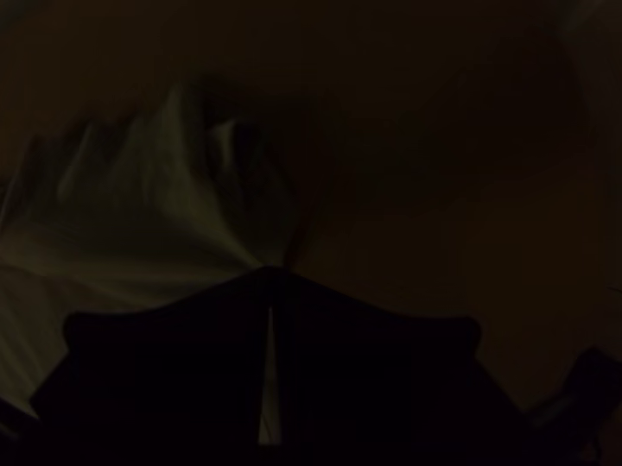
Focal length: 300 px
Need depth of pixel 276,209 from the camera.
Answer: Around 14.8 cm.
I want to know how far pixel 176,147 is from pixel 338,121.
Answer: Around 9.8 cm.
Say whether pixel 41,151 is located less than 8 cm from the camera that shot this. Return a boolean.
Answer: False
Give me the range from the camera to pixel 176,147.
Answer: Around 13.9 cm.
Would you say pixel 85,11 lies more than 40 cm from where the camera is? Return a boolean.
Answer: False
